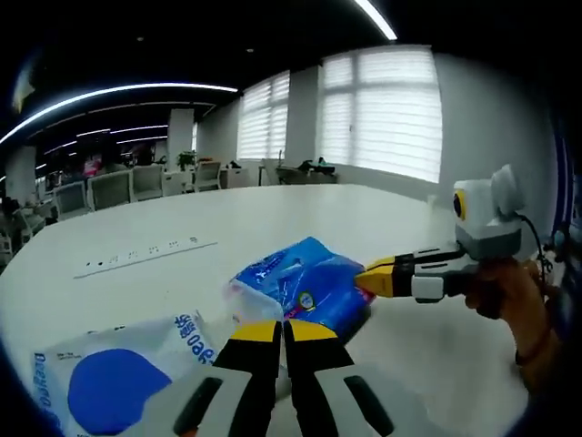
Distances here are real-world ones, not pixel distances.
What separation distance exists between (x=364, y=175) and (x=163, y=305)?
2.272 metres

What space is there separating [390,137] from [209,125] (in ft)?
17.978

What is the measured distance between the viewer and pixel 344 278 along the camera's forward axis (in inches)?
7.05

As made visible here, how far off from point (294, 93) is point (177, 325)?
3510 mm

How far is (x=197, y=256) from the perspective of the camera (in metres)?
0.294

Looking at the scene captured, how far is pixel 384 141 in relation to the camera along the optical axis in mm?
1835

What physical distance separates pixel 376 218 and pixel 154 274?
2.124 ft

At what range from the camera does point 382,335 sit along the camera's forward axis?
162 millimetres

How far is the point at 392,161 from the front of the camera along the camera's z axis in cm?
181.0

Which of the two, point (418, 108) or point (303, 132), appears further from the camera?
point (303, 132)

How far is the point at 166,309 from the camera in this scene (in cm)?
17.1

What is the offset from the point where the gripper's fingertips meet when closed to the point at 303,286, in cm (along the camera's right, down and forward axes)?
(1.4, -0.3, 3.1)

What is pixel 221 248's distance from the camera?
1.086 ft

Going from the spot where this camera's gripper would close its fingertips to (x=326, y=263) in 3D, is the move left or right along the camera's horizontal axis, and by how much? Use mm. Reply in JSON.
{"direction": "right", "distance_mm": 38}

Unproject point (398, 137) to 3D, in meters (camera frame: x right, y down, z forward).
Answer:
(1.208, -1.027, 1.696)

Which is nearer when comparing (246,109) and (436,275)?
(436,275)

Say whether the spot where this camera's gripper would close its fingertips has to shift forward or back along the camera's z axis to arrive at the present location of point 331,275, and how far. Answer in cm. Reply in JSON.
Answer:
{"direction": "forward", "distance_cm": 5.0}

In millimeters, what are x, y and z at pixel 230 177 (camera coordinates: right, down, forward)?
(-1053, -927, 3194)

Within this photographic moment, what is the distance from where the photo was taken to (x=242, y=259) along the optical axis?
29.7 cm

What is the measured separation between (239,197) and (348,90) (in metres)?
2.351

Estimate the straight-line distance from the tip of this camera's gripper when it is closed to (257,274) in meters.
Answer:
0.039

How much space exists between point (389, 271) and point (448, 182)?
6.505 ft

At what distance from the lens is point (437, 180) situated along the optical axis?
1.464m

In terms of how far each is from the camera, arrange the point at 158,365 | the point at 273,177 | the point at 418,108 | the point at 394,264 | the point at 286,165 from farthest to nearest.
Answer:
the point at 286,165, the point at 273,177, the point at 418,108, the point at 394,264, the point at 158,365

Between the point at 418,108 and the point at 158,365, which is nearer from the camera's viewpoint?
the point at 158,365

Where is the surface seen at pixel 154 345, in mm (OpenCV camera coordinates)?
(-114, 97, 108)

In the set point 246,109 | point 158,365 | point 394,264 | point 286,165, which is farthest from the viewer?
point 246,109
